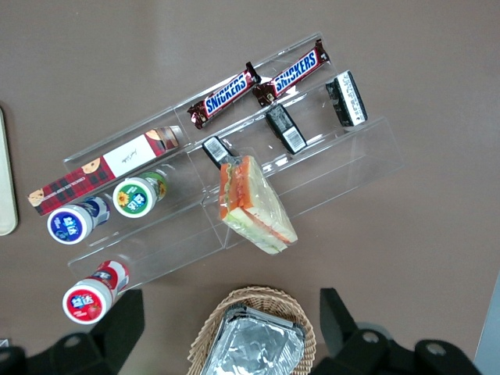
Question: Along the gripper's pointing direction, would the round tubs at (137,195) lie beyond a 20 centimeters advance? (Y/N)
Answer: Y.

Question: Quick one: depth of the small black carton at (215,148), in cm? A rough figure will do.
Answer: 43 centimeters.

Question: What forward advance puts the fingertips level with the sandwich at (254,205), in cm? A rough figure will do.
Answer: 17 centimeters.

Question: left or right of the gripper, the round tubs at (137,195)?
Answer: Left.

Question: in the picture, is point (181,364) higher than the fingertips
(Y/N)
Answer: N.

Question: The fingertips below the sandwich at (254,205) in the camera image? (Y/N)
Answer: Y.

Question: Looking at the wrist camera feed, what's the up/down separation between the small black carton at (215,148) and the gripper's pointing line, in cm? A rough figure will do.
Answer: Up 7 centimeters.

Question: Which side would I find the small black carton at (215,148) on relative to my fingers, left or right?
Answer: Left.

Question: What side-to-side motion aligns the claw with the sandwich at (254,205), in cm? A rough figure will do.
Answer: Right 1 centimeter.

